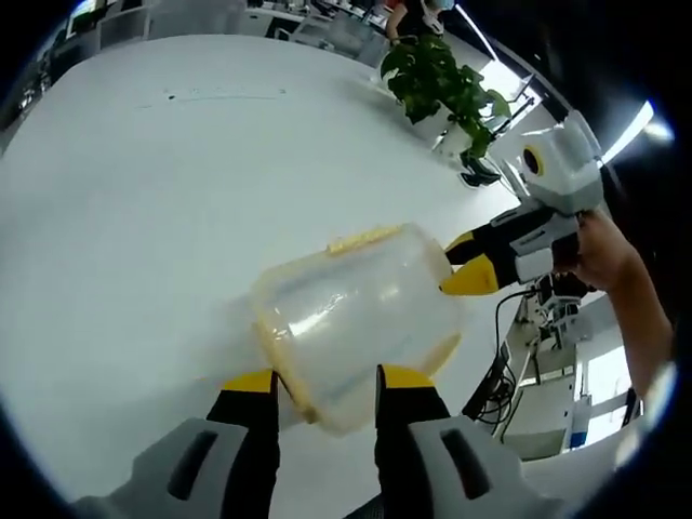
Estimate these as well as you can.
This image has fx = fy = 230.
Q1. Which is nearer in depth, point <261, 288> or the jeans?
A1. Not in frame

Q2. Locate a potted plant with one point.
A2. <443, 87>

